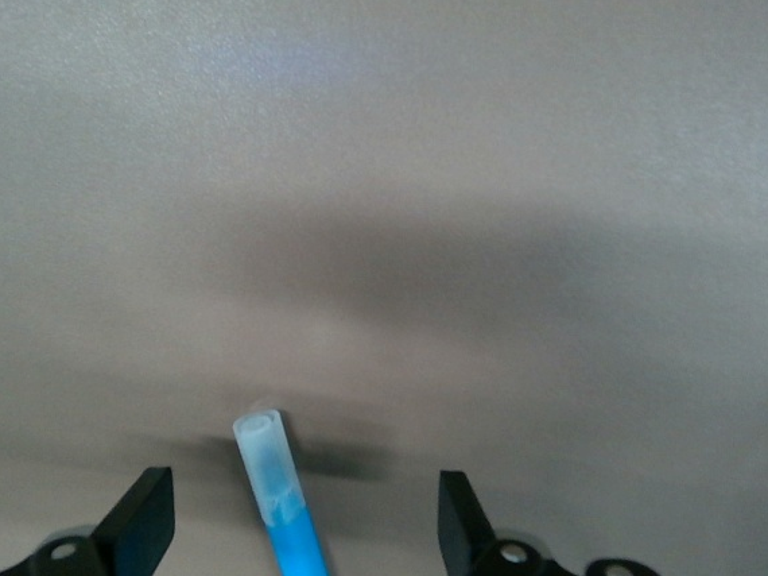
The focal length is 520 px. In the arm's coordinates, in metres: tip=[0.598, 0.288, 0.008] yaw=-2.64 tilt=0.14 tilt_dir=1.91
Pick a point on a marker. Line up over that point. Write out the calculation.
Marker: pixel (282, 510)
Where the gripper would land: (313, 470)
Offset right in the image ≈ -0.010 m
Offset up in the image ≈ -0.009 m
Image right, in the arm's axes = (cos(yaw), sin(yaw)) = (cos(-2.64), sin(-2.64)) = (-0.877, -0.481)
Image up, in the arm's axes = (-sin(yaw), cos(yaw)) = (0.481, -0.877)
Move = offset right * image right + offset up * image up = -0.010 * (-0.877, -0.481) + (-0.009) * (0.481, -0.877) = (0.004, 0.013) m
Goal = tip + move = (0.598, 0.288) + (0.004, 0.013) = (0.602, 0.301) m
Length of the move = sqrt(0.004^2 + 0.013^2) = 0.014 m
Lined up before moving (within 0.02 m)? 0.014 < 0.02, so yes
